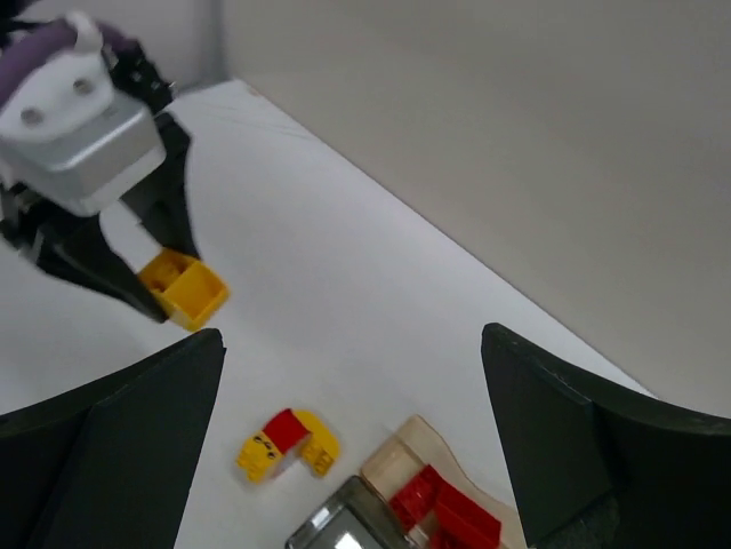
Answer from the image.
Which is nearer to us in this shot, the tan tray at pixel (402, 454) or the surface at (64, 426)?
the surface at (64, 426)
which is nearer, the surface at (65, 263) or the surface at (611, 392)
the surface at (611, 392)
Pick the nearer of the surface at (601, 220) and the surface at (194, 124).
the surface at (601, 220)
